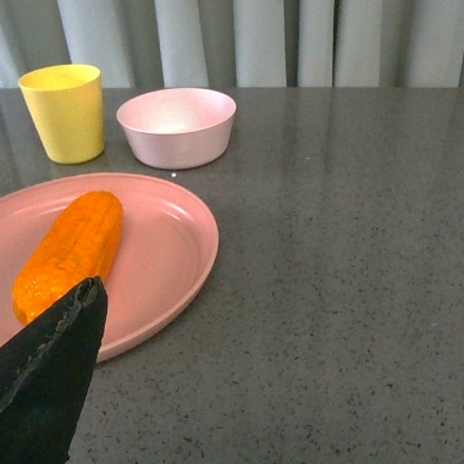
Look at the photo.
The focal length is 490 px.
lateral correction for the corn at column 72, row 252 (cm; positive means right) = -11.5
left or right from the gripper to the plate at column 161, row 235 = left
forward gap from the gripper tips along the gripper's axis to the corn at column 72, row 252 (cm) = 15.6
gripper advance to level with the plate at column 161, row 235 (cm) = 22.9
